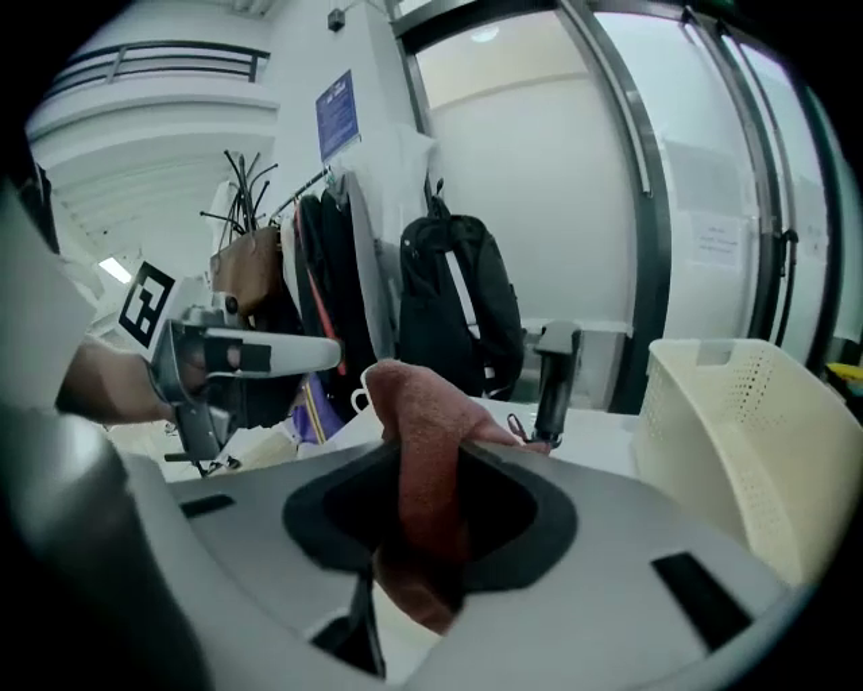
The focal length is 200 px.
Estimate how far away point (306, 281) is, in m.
0.608
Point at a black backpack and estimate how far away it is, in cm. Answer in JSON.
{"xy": [480, 358], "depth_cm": 51.9}
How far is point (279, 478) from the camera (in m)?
0.055
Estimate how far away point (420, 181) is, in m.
0.509
